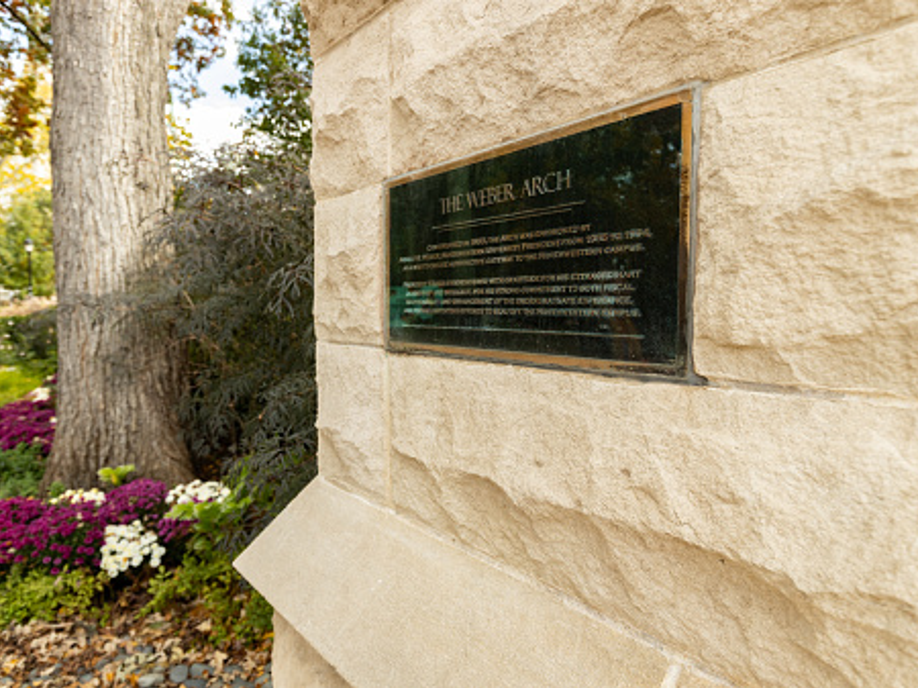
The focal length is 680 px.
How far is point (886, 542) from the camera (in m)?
0.794
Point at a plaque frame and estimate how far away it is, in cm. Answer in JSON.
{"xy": [684, 248], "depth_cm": 92.3}
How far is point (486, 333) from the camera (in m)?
1.176
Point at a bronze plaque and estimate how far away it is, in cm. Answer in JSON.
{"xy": [551, 248], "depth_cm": 106.8}
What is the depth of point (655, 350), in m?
0.952
